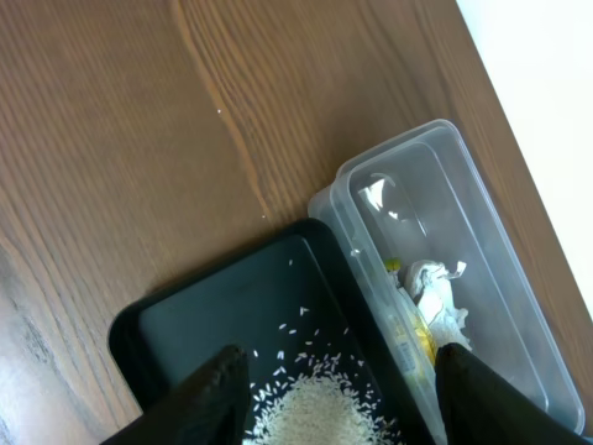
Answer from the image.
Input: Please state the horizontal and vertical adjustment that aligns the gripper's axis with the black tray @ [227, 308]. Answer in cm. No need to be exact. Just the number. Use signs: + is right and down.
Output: [-9, 14]
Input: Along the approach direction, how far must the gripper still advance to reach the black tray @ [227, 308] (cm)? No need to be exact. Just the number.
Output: 20
